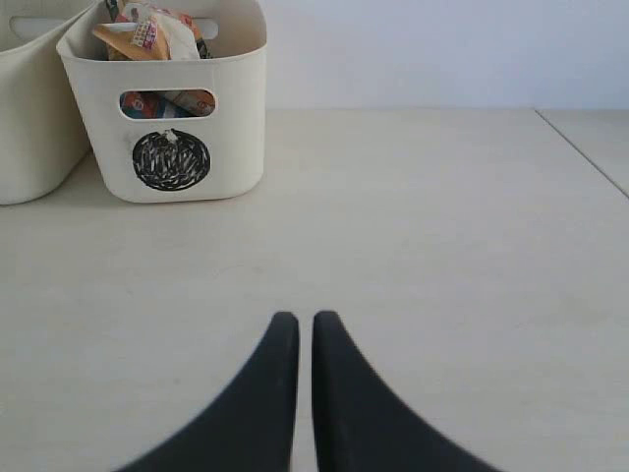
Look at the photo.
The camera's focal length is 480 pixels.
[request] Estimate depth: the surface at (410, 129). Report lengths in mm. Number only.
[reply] 628
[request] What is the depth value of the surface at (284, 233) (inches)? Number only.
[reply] 17.4
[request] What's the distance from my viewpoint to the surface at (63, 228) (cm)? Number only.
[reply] 44.1
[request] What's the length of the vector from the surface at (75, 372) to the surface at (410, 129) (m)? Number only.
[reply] 0.470
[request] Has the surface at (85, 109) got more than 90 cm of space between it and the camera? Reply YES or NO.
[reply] NO
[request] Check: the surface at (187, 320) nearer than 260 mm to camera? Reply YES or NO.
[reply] NO
